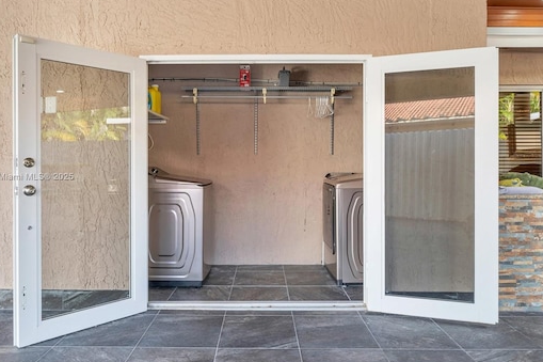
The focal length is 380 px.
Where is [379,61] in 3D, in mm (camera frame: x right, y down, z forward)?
(809, -897, 2814)

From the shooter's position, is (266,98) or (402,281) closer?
(402,281)

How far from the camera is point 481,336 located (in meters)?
2.48

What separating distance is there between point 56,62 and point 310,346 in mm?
2467

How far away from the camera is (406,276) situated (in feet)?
9.36

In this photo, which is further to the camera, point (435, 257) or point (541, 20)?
point (541, 20)

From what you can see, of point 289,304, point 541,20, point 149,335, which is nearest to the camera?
point 149,335

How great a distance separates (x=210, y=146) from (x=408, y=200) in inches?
94.1

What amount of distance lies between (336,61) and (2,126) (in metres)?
2.67

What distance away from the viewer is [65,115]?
8.86ft

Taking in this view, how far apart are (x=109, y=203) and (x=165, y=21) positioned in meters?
1.46

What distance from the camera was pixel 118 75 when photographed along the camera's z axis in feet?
9.22

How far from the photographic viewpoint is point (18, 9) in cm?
300

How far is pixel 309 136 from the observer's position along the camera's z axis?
14.4 feet

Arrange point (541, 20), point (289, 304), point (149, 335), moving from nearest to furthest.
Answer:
point (149, 335) < point (289, 304) < point (541, 20)

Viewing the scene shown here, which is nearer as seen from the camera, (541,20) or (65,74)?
(65,74)

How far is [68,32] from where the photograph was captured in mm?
2974

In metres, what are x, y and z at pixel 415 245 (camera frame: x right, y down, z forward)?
(1.09, 0.48, 2.85)

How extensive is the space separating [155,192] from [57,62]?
54.8 inches

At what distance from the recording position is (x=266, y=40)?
9.62 ft

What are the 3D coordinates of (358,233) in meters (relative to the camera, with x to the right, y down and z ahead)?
(0.83, 0.49, 3.58)

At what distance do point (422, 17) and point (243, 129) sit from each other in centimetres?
220

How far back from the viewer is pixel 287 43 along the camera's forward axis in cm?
293
